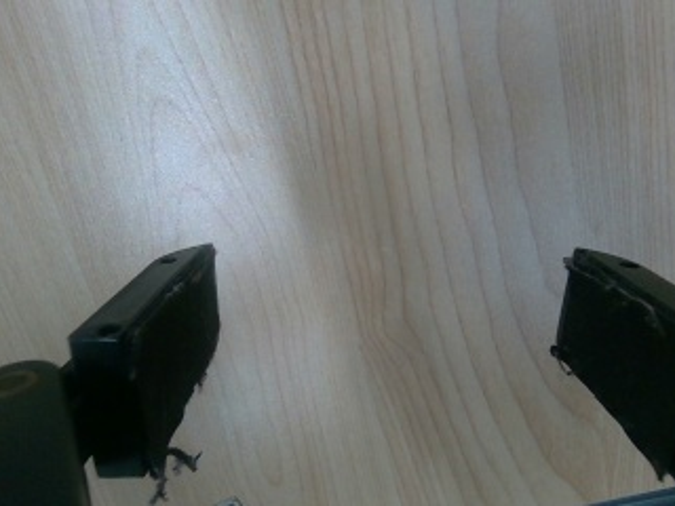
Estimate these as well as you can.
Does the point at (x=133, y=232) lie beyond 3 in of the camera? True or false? True.
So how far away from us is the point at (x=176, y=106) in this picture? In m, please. It's 0.151 m away.
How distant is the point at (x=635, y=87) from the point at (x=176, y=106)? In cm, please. Close to 15.2 cm.
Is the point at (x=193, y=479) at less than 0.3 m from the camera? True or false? True.
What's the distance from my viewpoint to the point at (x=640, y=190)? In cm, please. About 15.9 cm from the camera.
